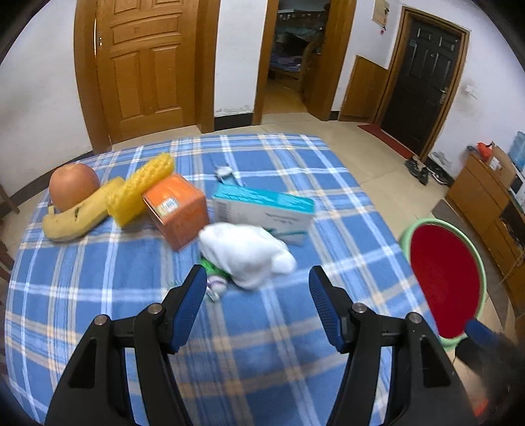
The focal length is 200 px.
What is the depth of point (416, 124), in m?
1.808
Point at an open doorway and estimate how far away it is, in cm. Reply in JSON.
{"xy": [289, 55], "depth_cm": 306.5}
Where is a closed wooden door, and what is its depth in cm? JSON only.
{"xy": [144, 66], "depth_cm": 99.3}
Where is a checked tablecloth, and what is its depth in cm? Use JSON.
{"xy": [98, 279], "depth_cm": 14.5}
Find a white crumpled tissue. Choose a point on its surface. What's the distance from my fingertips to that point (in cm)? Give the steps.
Where the fingertips would meet: pixel (259, 269), depth ≈ 13.1 cm
White crumpled tissue: pixel (246, 254), depth ≈ 13.1 cm
Ahead = object depth − fingertip depth = 13.1 − 13.1 = 0.0 cm
Right of the fingertips ≈ -0.9 cm
Down from the fingertips ≈ -1.0 cm
Distance = √(ahead² + right² + down²) = √(0.0² + (-0.9)² + (-1.0)²) = 1.3 cm
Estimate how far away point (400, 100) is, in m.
1.880
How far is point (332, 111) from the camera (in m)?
1.984
